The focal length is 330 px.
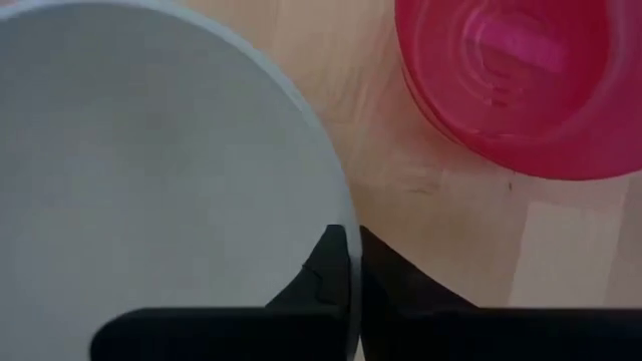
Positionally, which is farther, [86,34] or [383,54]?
[383,54]

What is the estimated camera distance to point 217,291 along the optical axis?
141 millimetres

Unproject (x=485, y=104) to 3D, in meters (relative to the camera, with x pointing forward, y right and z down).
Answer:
(0.148, 0.074, -0.036)

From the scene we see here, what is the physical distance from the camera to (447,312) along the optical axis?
42 millimetres

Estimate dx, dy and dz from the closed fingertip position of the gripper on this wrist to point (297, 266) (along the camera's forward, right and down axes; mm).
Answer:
(15, -20, 13)

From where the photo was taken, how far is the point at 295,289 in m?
0.064

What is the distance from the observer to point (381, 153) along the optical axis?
0.503 ft

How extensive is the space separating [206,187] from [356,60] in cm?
8.8

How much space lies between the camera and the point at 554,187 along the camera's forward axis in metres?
0.152

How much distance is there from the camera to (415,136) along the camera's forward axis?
0.152 meters

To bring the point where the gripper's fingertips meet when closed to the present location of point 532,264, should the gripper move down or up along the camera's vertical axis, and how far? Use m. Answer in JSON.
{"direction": "down", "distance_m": 0.020}

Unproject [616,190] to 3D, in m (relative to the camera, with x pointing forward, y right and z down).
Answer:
(0.150, 0.137, 0.003)

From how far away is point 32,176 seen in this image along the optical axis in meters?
0.126

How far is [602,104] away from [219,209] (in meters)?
0.170

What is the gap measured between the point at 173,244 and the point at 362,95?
10.9cm

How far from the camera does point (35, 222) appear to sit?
0.130 metres

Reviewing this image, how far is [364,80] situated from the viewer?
151 millimetres

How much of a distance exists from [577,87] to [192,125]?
0.550 ft

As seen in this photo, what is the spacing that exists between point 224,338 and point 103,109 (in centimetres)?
12.1

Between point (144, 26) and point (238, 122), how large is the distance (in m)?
0.041

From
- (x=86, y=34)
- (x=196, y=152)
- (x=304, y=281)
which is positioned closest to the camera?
(x=304, y=281)

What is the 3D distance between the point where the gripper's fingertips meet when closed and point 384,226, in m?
0.050

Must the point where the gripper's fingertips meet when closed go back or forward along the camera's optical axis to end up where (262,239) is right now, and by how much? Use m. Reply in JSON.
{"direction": "forward", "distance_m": 0.023}

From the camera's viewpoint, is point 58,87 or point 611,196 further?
point 611,196

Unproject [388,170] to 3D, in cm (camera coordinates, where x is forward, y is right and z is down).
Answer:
(15.4, 3.1, -0.6)

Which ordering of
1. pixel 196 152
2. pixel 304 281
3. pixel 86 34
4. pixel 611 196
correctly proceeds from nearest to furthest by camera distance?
pixel 304 281 < pixel 86 34 < pixel 196 152 < pixel 611 196

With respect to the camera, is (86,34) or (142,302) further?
(142,302)
